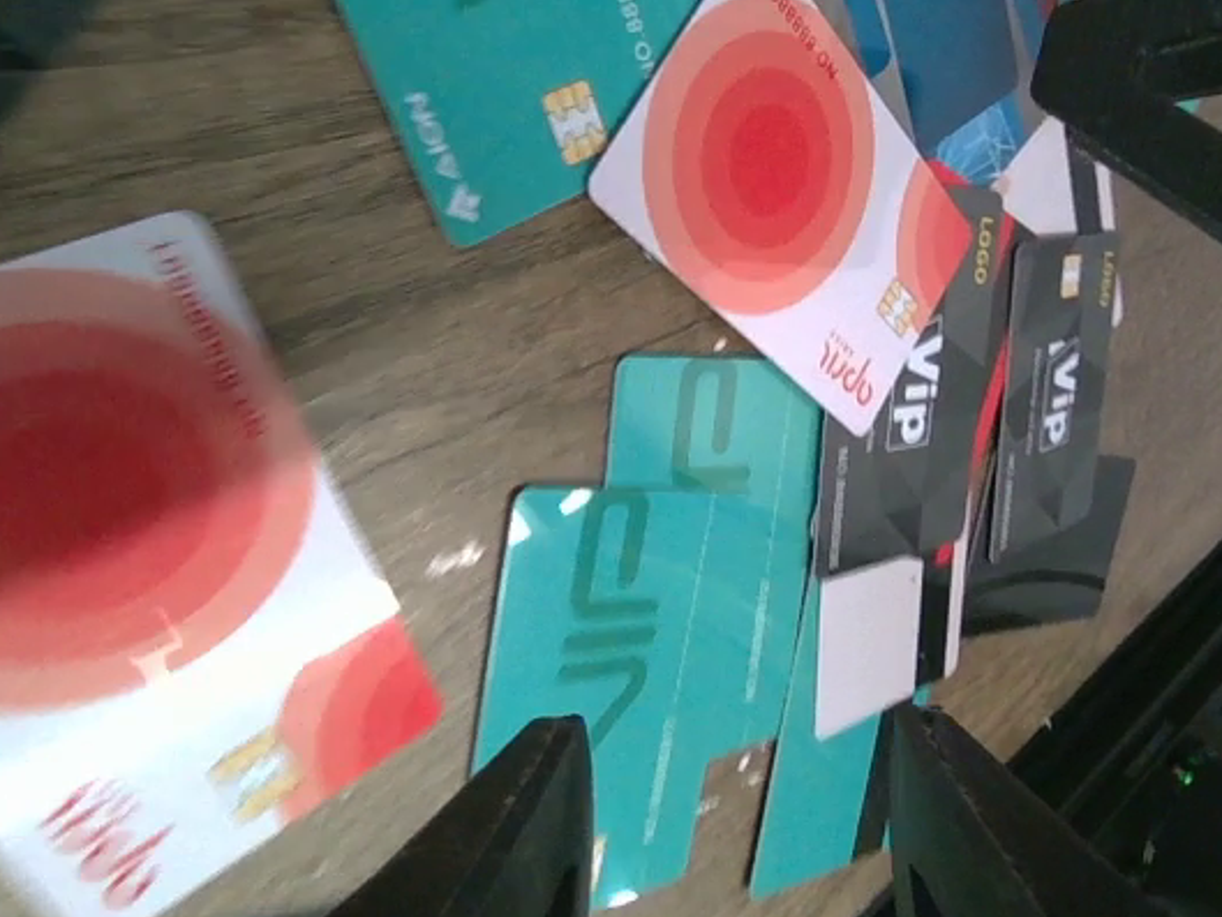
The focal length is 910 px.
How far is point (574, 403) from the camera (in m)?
0.151
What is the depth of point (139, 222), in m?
0.106
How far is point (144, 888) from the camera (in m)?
0.123
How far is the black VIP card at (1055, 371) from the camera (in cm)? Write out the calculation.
Real size ≈ 8.6 cm
Opposite edges: (1039, 538), (1068, 237)
Apparent size = √((1068 - 1039)² + (538 - 237)²) = 302 px
Depth = focal length × real size / apparent size = 910 × 8.6 / 302 = 25.9 cm
